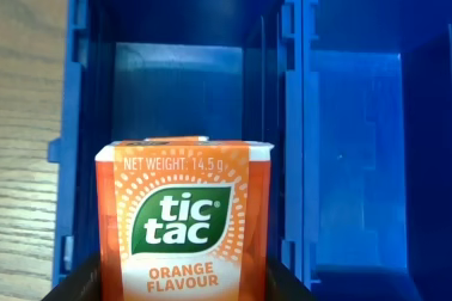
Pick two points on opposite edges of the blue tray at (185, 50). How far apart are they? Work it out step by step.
Actual size ≈ 9.6 cm
Opposite edges: (62, 122), (300, 122)
Apparent size = 300 - 62 = 238 px
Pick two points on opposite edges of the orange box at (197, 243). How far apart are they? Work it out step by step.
Actual size ≈ 3.2 cm
Opposite edges: (101, 243), (266, 243)
Apparent size = 266 - 101 = 165 px
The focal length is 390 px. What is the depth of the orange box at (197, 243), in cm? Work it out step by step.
Depth = focal length * actual size / apparent size = 390 * 3.2 / 165 = 7.6 cm
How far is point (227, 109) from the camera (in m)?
0.24
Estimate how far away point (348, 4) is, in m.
0.18
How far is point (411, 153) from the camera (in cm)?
23.2
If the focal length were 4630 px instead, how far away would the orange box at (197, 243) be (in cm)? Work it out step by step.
Depth = focal length * actual size / apparent size = 4630 * 3.2 / 165 = 89.8 cm
